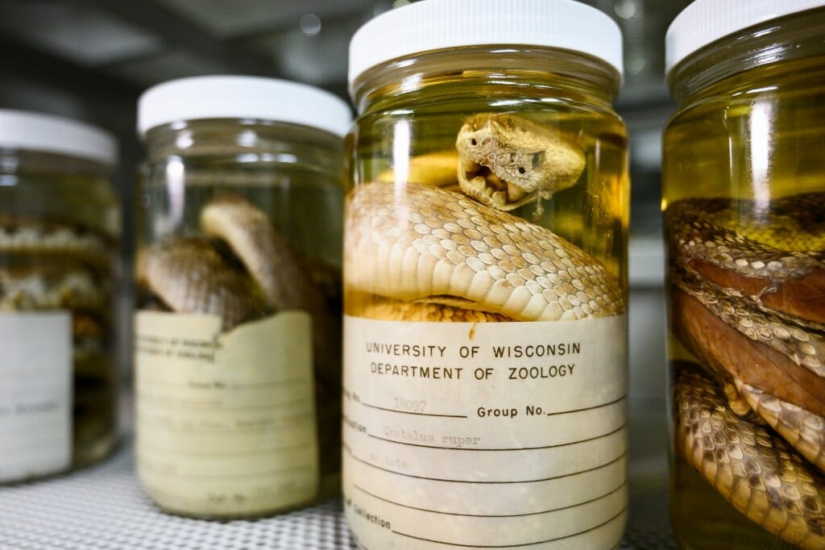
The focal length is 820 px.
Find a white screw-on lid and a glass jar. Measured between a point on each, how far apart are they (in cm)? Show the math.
White screw-on lid: at (242, 102), depth ≈ 43.4 cm
Glass jar: at (238, 295), depth ≈ 42.9 cm
Gap across the image ≈ 10.2 cm
Depth gap = 43.4 - 42.9 = 0.5 cm
Distance = √(gap across the image² + depth gap²) = √(10.2² + 0.5²) = 10.2 cm
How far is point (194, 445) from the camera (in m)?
0.43
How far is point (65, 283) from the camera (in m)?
0.51
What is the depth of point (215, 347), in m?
0.42
